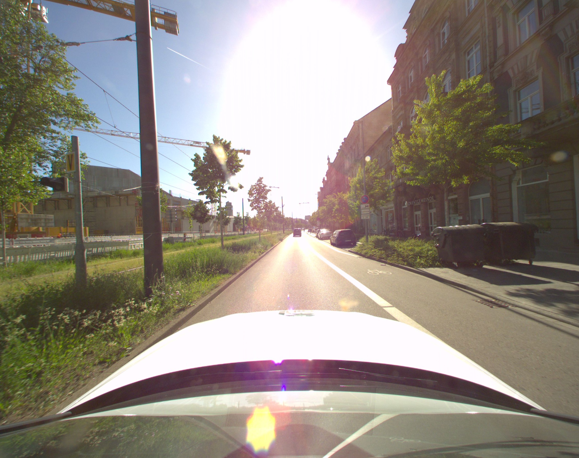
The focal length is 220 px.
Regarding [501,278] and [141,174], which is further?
[501,278]

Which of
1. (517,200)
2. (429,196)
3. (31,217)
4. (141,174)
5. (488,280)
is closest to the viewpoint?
(141,174)

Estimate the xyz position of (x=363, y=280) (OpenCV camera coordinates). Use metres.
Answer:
(2.09, 1.56, 6.49)

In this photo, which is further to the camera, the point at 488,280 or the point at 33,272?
the point at 33,272

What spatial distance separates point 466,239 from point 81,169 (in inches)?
419

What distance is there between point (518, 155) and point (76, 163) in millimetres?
13787

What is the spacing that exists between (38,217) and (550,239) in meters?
49.2

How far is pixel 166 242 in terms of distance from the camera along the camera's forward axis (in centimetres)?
2333

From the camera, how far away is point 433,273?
6663 mm

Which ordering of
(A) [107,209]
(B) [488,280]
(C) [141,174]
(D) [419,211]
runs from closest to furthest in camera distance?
(C) [141,174] < (B) [488,280] < (D) [419,211] < (A) [107,209]

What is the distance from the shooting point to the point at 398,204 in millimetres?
23533

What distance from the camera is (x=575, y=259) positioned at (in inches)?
286

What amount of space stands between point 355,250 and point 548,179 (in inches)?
356

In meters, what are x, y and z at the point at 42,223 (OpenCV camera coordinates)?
(-34.01, -0.59, 29.29)

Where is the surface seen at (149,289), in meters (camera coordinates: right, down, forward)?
(-2.93, 1.23, 4.39)

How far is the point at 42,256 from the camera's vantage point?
11.8 meters

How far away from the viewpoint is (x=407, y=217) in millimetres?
22582

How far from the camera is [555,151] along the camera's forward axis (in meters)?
9.05

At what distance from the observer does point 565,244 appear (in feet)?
29.3

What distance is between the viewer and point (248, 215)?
59.4m

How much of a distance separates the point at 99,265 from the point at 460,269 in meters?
16.8

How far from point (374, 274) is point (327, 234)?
77.7ft

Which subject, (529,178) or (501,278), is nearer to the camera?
(501,278)
